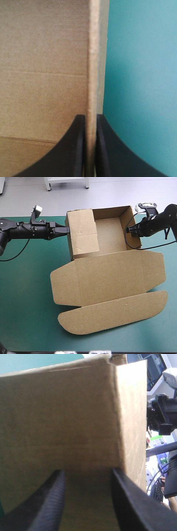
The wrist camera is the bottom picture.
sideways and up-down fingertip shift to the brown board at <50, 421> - left by 2.3 centimeters, then up by 4.0 centimeters
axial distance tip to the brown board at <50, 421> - 0.7 centimeters
